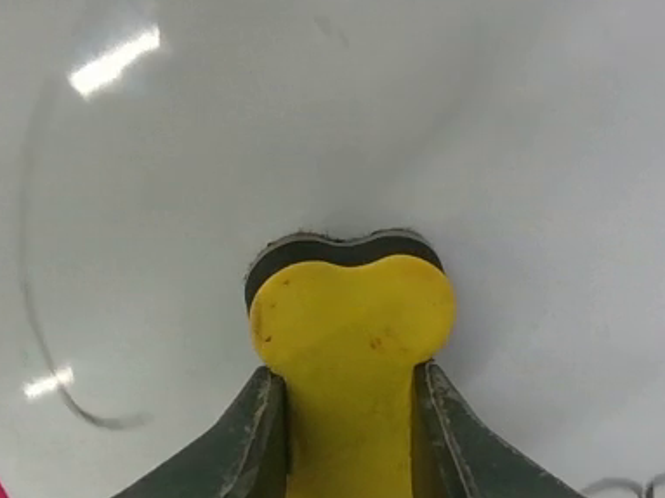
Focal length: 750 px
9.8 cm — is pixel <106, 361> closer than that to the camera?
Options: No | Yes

No

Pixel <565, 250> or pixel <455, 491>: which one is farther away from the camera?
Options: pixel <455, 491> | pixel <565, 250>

pixel <565, 250>

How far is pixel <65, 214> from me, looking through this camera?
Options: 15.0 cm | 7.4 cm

15.0 cm

